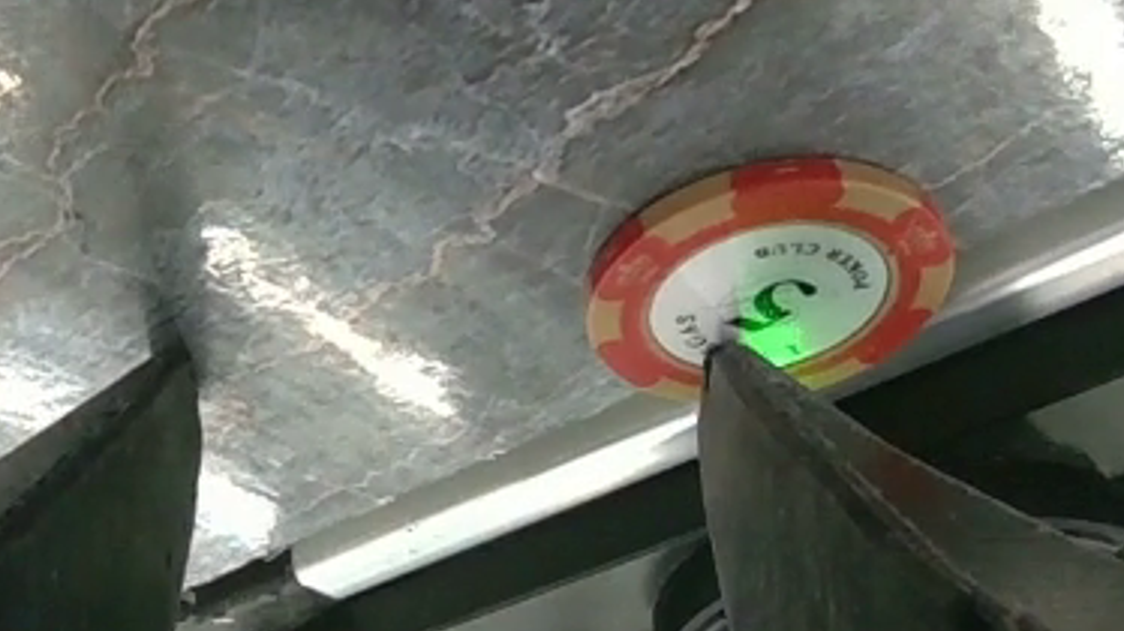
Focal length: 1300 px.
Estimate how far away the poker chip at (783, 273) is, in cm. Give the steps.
True size: about 3.9 cm
Opposite edges: (591, 287), (954, 262)
Apparent size = sqrt((954 - 591)^2 + (287 - 262)^2) = 364 px
Depth = focal length * true size / apparent size = 1300 * 3.9 / 364 = 13.9 cm
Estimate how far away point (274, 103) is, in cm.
11.9
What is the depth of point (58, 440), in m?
0.111
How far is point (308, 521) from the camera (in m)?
0.178
